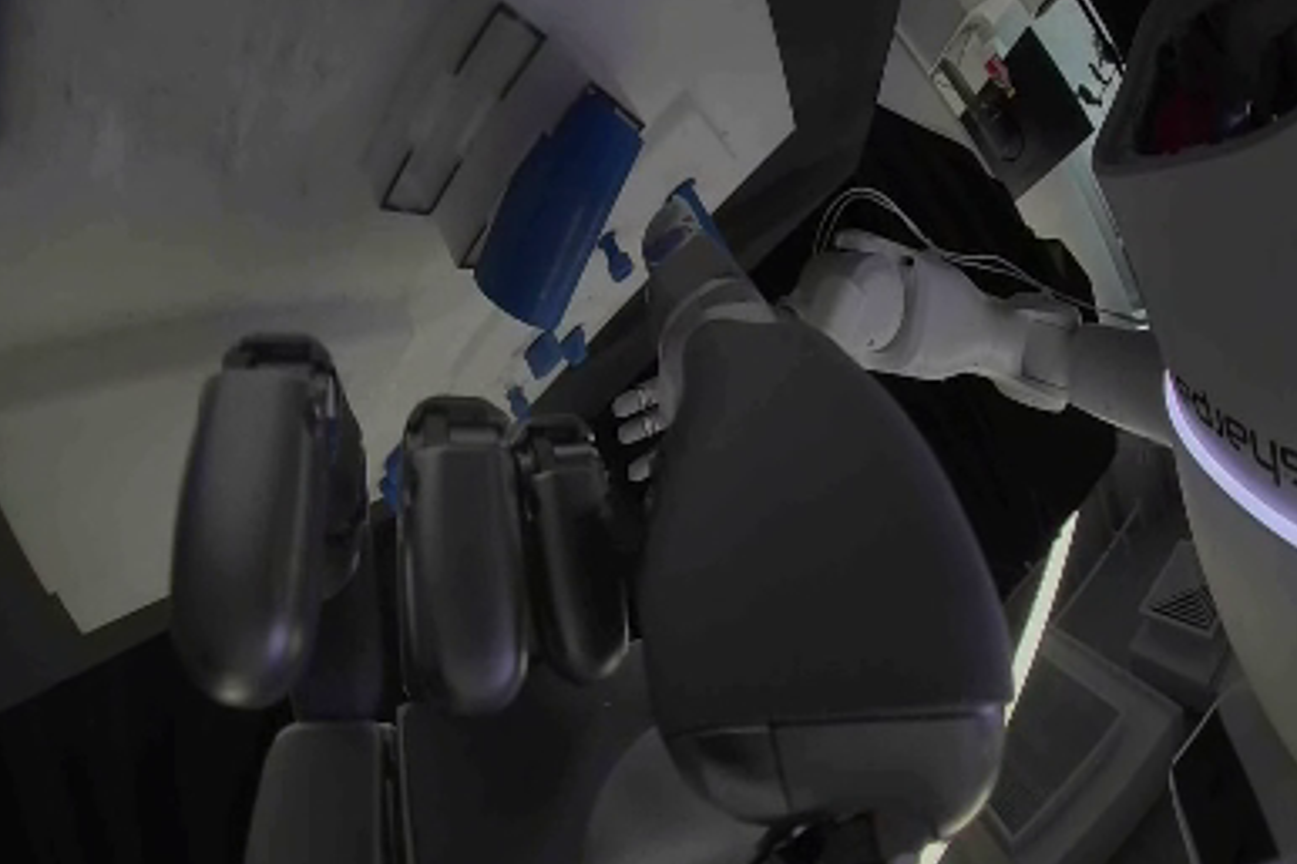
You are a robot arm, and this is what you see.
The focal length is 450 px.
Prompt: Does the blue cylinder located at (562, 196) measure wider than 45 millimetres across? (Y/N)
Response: N

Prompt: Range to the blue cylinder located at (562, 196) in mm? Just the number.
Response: 130

